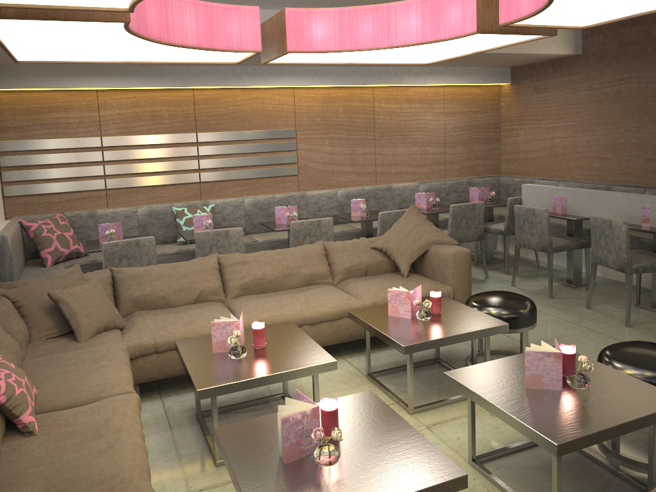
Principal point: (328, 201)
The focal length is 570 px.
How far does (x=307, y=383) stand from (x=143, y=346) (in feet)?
3.21

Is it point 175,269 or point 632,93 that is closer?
point 175,269

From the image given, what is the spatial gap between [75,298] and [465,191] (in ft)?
16.1

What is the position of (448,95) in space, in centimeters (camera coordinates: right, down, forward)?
(146, -129, 690)

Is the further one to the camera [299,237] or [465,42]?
[299,237]

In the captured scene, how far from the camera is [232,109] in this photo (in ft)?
19.3

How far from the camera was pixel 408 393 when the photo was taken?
2953 millimetres

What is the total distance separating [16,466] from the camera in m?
1.94

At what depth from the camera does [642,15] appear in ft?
7.53

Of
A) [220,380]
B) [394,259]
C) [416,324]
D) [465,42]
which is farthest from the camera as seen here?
[394,259]

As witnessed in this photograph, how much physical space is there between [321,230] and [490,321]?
1.98m

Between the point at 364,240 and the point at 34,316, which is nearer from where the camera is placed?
the point at 34,316

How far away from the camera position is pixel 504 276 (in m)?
5.56

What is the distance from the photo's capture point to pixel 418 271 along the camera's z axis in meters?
4.31

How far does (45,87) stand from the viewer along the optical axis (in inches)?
198

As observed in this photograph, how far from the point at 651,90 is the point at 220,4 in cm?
437

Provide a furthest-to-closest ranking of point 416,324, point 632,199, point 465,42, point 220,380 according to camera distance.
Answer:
point 632,199 > point 416,324 > point 465,42 > point 220,380

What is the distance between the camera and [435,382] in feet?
10.9

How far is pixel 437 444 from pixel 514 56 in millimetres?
4397

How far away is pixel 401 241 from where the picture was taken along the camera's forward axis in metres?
4.17

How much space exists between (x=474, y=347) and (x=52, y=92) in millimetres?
4309

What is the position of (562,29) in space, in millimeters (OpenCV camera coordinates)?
(2419, -1773, 5850)

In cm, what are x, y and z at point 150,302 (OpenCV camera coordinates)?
(-112, 64, 359)
